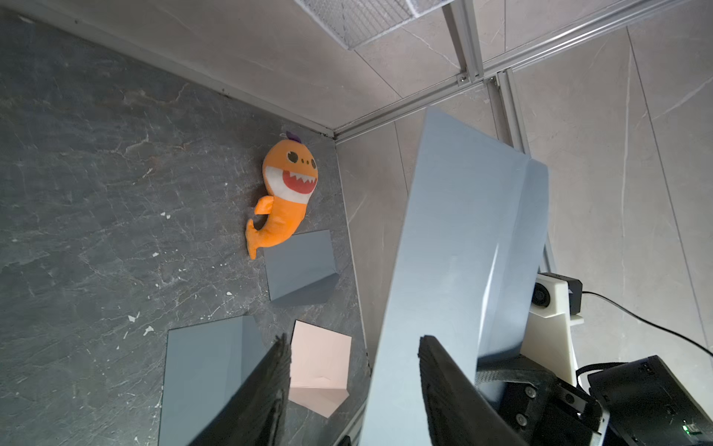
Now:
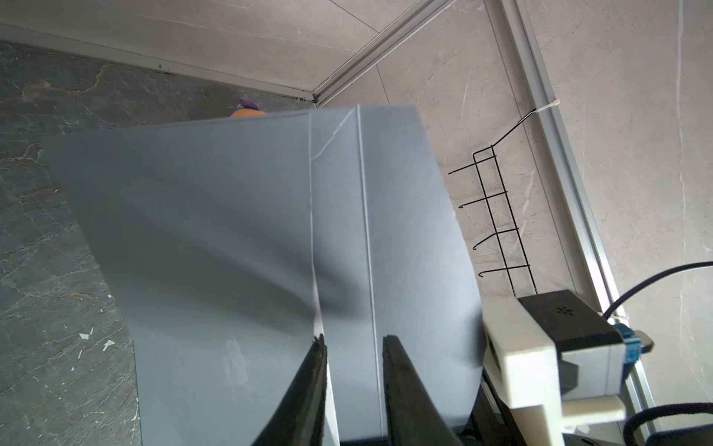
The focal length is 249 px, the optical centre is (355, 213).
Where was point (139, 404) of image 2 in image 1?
[162, 391]
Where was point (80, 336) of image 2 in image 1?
[129, 318]
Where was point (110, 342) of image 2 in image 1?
[150, 329]
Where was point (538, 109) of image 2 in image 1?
hidden
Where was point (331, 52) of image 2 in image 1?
[360, 104]
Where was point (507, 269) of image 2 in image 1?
hidden
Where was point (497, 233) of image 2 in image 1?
hidden
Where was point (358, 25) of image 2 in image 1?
[388, 90]
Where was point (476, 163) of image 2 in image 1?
hidden
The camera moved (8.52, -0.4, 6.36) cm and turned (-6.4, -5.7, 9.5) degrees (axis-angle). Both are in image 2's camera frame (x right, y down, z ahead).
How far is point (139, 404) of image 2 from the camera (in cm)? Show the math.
Same point in image 1: (162, 391)
Lens distortion: small, but non-square pixels can throw off triangulation
Estimated depth ≈ 30.0 cm
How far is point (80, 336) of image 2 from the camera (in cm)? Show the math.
Same point in image 1: (129, 318)
Lens distortion: small
With the camera's turn undone = (129, 318) rotated by (6.4, 5.7, -9.5) degrees = (194, 310)
Parallax in x = 194 - 80 = 114 px
Pixels from centre = 194 - 355 = -161 px
Depth = (focal length × move right - pixels from centre × move ahead) / parallax = (249 × 8.52 - (-161) × 6.36) / 114 = (2121.48 - (-1023.96)) / 114 = 3145.44 / 114 = 27.6 cm
